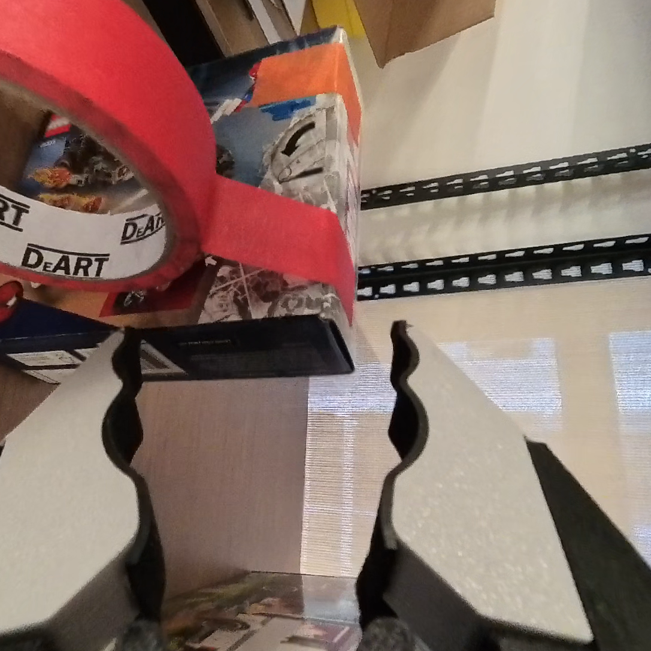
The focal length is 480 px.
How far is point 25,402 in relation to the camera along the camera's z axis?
194mm

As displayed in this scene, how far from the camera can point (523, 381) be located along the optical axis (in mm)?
580

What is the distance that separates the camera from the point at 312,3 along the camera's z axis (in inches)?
30.85

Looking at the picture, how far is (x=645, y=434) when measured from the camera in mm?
533

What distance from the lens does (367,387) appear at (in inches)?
24.30

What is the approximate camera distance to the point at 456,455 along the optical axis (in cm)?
8.8

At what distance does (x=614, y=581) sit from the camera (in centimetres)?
6.8

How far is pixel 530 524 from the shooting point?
7.6cm
